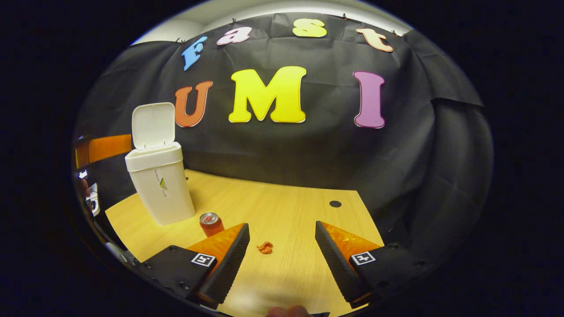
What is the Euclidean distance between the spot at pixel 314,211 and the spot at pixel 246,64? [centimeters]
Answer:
about 80.9 centimeters
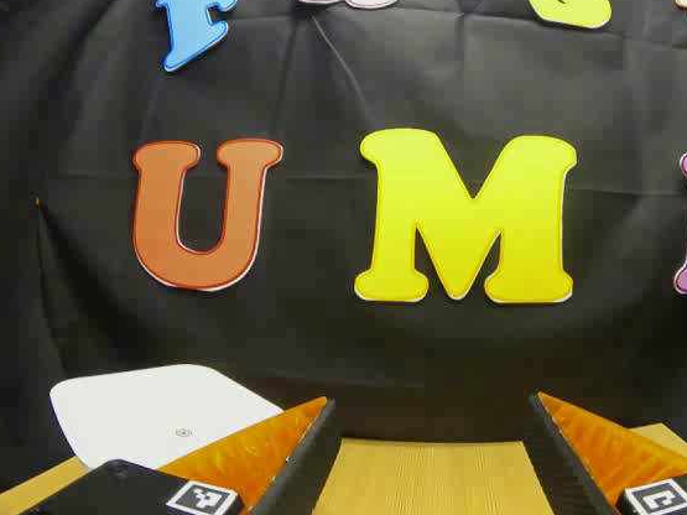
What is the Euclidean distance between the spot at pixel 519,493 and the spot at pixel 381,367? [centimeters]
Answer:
about 31.0 centimeters
